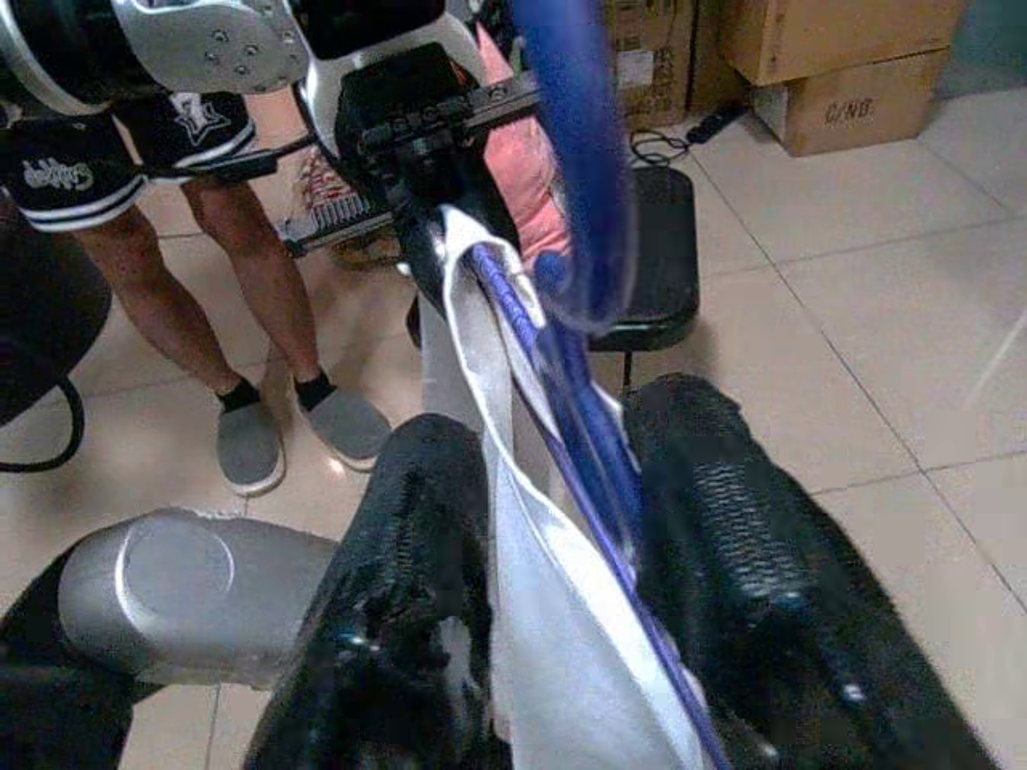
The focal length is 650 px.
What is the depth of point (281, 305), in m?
1.055
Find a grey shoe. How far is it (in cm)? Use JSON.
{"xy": [251, 456], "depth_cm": 116.1}
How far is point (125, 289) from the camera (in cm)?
99.6
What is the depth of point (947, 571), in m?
0.899
